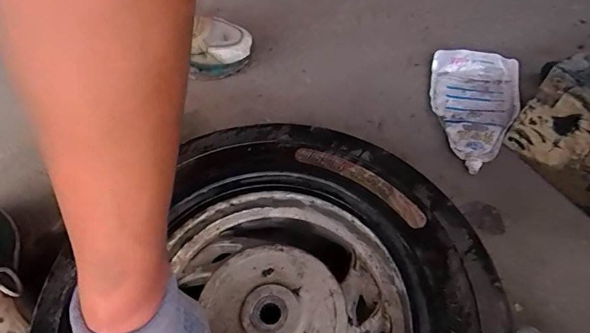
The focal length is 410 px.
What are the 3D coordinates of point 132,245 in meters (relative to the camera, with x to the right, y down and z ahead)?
(-0.086, 0.042, 0.214)

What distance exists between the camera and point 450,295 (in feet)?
1.076

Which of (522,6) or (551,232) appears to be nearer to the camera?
(551,232)

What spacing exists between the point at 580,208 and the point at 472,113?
0.534 ft

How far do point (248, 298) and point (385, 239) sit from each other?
13.4cm

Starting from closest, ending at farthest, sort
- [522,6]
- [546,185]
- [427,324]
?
[427,324] < [546,185] < [522,6]

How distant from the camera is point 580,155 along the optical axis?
0.417 meters

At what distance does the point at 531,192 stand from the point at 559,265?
8.2cm

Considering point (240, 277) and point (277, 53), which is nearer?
point (240, 277)

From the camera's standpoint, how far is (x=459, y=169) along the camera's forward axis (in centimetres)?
49.4

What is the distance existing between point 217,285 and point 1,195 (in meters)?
0.359

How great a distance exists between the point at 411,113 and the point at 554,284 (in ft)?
0.840

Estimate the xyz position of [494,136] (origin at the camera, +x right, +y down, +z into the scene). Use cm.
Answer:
(24.2, -3.6, 50.3)

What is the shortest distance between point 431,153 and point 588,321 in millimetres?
230

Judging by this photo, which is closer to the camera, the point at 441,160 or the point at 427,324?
the point at 427,324

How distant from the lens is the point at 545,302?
0.403m

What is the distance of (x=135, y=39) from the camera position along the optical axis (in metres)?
0.165

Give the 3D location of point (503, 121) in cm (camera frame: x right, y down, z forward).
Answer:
(25.8, -5.6, 51.3)

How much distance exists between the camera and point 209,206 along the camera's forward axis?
41.0cm

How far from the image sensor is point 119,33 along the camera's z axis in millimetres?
159

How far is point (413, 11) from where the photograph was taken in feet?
2.186

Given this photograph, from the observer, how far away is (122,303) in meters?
0.223

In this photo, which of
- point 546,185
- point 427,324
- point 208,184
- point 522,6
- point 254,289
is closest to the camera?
point 427,324
